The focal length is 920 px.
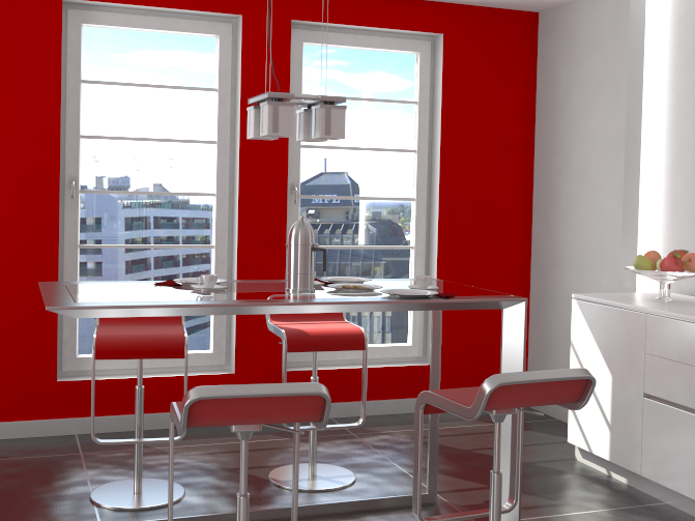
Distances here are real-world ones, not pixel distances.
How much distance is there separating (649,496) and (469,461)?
92 centimetres

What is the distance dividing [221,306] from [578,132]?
327 cm

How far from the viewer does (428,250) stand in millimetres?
5969

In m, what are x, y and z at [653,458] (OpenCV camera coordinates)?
(1.40, 0.90, 4.24)

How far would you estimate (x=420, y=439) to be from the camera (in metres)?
3.03

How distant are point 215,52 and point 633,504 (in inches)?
132

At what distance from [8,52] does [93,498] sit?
241 centimetres

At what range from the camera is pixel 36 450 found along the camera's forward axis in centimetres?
483

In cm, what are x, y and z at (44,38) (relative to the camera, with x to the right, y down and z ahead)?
(-165, -120, 494)

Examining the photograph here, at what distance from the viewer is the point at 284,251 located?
18.0 feet

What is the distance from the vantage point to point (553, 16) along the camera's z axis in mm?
5815

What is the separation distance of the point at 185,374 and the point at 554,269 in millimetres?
2764

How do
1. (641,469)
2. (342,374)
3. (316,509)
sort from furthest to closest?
(342,374) → (641,469) → (316,509)

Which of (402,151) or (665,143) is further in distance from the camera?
(402,151)

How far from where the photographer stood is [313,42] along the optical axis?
219 inches

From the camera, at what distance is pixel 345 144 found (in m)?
5.71

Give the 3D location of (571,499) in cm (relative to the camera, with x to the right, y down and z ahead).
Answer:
(102, 109, 424)

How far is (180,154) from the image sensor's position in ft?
17.6

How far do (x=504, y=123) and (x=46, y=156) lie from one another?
2.85 meters

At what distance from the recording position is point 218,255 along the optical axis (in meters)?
5.47

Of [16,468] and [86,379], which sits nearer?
[16,468]

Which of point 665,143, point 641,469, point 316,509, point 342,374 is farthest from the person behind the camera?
point 342,374

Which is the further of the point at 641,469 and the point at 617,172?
the point at 617,172
